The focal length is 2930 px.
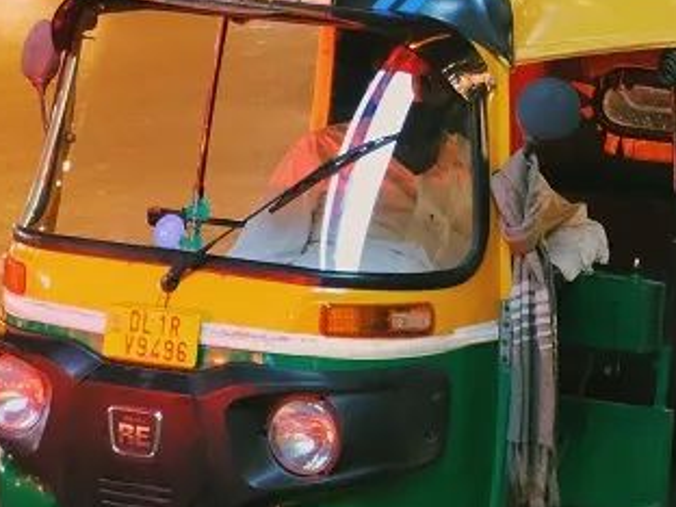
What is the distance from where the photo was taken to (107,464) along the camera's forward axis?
562 cm

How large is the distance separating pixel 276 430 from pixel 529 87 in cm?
81

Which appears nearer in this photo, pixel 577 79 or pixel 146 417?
pixel 146 417

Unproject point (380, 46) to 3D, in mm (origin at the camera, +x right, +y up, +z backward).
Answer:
(93, 452, -6412)

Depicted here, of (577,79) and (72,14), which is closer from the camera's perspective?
(72,14)

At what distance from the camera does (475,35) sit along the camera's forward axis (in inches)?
219

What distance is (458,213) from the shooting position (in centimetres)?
567

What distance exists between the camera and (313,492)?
5481 mm

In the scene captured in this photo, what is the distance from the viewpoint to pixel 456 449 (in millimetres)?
5632

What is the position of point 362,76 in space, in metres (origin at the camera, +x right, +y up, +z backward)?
(0.05, 0.38, -6.38)

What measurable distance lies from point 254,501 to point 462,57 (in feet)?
3.09

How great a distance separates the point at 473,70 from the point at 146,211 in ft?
2.41

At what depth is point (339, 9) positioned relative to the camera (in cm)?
560

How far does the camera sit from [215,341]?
18.3ft

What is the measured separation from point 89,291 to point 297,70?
3.24ft

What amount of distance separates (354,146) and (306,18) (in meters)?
0.27

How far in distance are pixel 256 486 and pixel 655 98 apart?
1.98 metres

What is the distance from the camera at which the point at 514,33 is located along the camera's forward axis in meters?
5.65

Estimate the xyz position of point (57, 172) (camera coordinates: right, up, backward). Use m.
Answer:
(-0.58, 0.17, -6.08)

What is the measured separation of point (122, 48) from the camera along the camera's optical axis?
6.27 metres
